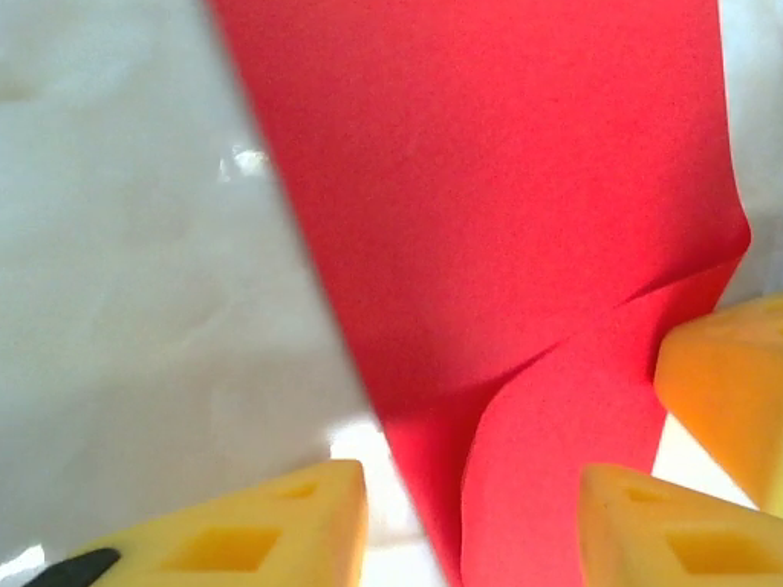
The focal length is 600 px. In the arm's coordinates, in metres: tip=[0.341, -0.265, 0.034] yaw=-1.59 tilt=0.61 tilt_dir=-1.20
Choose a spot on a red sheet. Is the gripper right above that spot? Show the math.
Red sheet: at (484, 83)
Spot straight below the gripper: (420, 443)
Offset right in the image ~ 0.013 m
Offset up in the image ~ 0.063 m
Image right, in the arm's axes = (cos(yaw), sin(yaw)) = (cos(-1.59), sin(-1.59)) = (-0.019, -1.000)
Image up, in the arm's axes = (-sin(yaw), cos(yaw)) = (1.000, -0.019)
Move = offset right * image right + offset up * image up = 0.013 * (-0.019, -1.000) + 0.063 * (1.000, -0.019) = (0.063, -0.014) m
Target = tip + move = (0.341, -0.265) + (0.063, -0.014) = (0.404, -0.279) m
Distance to move = sqrt(0.063**2 + (-0.014)**2) = 0.065 m
Lined up (within 0.02 m)? 0.065 >= 0.02, so no
